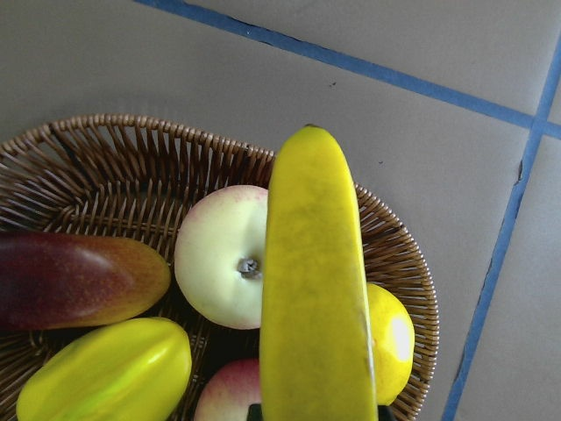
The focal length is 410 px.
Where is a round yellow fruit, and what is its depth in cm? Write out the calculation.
Position in the image: (390, 320)
Edge pixels: (388, 291), (398, 394)
Span in pixels = √((398 − 388)² + (394 − 291)²) = 103 px
True span ≈ 5.9 cm
Distance = focal length × true span / span in pixels = 410 × 5.9 / 103 = 23.5 cm
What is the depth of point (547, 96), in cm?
30.4
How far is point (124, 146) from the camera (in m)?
0.245
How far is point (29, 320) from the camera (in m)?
0.204
